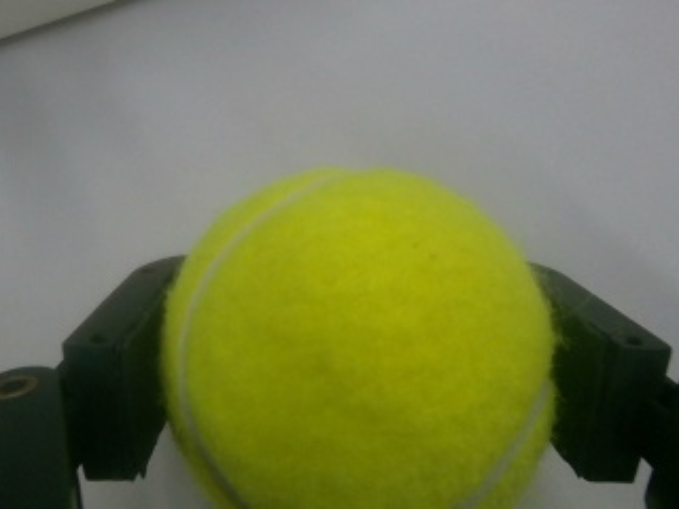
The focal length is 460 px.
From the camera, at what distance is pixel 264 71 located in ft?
0.574

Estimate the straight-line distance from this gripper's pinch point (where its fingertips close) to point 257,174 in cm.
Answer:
5.6

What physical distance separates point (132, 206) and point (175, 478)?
3.25 inches

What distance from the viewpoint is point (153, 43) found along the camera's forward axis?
0.180m

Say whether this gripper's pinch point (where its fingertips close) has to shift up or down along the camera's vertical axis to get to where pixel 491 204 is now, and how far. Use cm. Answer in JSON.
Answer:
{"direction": "up", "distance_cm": 2.4}

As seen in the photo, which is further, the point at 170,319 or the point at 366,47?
the point at 366,47

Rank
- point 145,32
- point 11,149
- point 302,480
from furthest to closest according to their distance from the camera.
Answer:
point 145,32
point 11,149
point 302,480

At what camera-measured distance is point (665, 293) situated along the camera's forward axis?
0.448 feet

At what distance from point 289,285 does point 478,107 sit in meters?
0.132

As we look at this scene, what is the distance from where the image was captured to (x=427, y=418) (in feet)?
0.214

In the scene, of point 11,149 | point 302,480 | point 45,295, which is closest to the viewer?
point 302,480

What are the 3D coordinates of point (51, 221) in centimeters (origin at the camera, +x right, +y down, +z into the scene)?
(-8.9, -1.0, 13.5)

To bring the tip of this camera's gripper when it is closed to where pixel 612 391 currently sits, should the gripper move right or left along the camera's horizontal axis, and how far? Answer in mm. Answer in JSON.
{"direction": "right", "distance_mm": 41}

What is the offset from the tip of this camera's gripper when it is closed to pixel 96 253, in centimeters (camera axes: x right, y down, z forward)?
(-7.1, -0.9, 1.8)

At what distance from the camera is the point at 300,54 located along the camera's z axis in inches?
7.15

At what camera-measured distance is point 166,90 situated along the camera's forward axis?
167 mm

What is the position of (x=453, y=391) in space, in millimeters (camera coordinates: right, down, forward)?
(16, 19, 67)

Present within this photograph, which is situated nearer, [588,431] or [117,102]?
[588,431]

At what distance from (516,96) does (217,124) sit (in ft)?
0.360

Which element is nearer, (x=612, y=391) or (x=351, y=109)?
(x=612, y=391)

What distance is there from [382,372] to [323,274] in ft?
0.053

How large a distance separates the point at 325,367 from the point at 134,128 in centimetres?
13.0

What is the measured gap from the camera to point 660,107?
0.176m

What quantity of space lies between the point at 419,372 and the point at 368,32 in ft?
0.540

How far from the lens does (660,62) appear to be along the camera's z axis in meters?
0.190

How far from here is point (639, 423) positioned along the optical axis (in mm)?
72

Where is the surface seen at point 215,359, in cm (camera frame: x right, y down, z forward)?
(-1.8, 1.5, 6.5)
